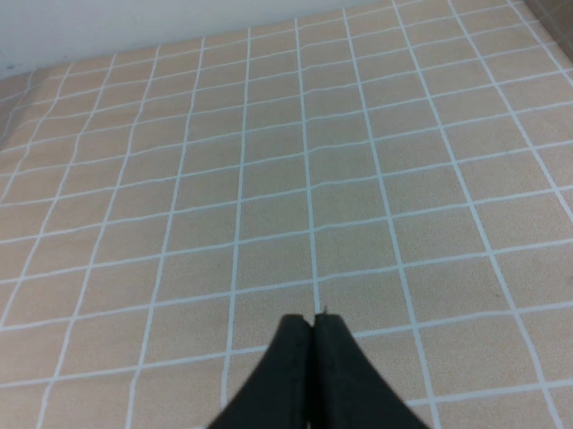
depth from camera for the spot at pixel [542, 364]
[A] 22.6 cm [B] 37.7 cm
A
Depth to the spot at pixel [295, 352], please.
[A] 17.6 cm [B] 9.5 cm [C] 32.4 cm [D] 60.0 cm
B
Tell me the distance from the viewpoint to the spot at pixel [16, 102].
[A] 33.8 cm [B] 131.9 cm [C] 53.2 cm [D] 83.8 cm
C
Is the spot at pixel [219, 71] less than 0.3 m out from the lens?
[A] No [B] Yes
A
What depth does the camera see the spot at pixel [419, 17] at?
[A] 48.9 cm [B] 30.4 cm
A
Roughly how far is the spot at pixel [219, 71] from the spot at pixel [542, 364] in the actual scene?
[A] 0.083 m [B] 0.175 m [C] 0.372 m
C
